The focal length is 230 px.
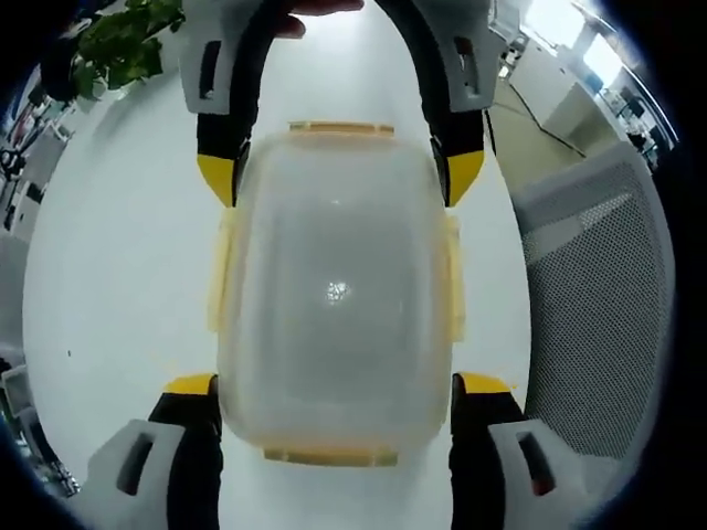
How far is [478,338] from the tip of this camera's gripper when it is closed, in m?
0.119

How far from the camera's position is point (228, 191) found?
4.30 inches

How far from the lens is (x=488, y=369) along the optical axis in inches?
6.24

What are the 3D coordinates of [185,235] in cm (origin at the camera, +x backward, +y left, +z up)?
(-18.1, 15.2, 3.0)

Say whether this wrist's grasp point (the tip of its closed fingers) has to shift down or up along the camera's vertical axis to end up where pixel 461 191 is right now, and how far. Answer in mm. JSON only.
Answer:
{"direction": "up", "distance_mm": 92}

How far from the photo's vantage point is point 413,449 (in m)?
0.143

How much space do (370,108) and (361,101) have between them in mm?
18

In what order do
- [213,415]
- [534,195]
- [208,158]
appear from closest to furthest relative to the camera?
[213,415]
[208,158]
[534,195]

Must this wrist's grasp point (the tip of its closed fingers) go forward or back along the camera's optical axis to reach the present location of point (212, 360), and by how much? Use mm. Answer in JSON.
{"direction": "forward", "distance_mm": 33}

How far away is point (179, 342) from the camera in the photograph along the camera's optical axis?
0.159 m

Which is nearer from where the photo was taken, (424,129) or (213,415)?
(213,415)

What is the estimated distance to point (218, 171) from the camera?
0.098m

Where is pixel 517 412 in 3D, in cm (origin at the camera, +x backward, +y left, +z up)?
(-5.5, -6.2, -5.3)

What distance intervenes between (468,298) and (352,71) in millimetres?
319

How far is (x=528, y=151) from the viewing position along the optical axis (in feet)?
3.961

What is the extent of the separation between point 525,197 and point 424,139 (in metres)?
0.125

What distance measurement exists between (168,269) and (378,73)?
351 mm

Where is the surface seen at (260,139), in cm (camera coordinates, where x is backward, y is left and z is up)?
(-20.5, 9.0, 13.3)

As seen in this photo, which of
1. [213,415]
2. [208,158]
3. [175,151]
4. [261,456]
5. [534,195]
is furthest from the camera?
[175,151]

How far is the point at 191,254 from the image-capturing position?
17.7 cm

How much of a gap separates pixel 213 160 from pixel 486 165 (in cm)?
25.4

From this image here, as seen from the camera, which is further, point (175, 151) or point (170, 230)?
point (175, 151)

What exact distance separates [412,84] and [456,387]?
33.8cm

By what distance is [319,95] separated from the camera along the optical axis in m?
0.223

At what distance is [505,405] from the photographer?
61mm

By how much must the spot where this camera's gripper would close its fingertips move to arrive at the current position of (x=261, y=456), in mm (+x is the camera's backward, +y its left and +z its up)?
(-14, 69, -108)

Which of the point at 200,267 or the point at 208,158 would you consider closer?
the point at 208,158
